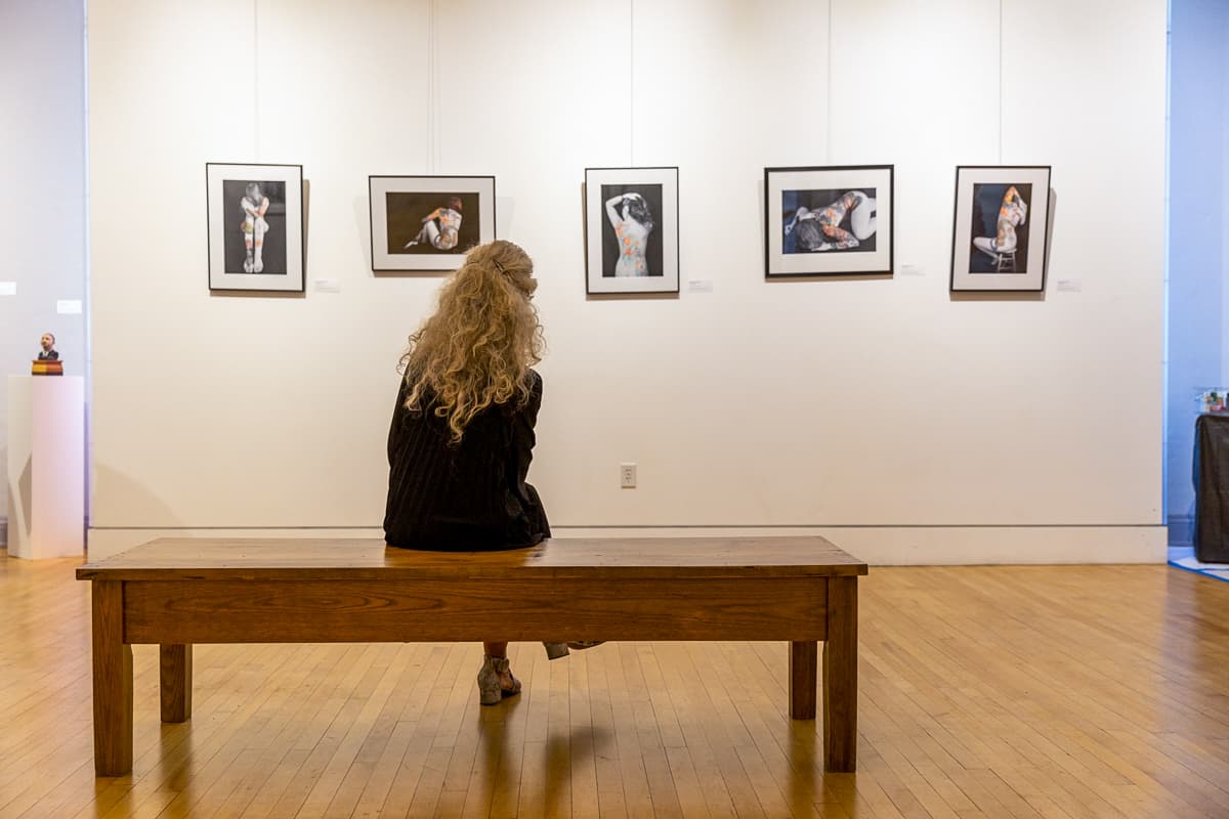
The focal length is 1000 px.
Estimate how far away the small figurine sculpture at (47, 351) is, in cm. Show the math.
Edge pixels: (47, 332), (47, 375)
True span ≈ 27.2 cm
Apparent span = 375 - 332 = 43 px
Depth = focal length × true span / apparent span = 1000 × 27.2 / 43 = 632.6 cm
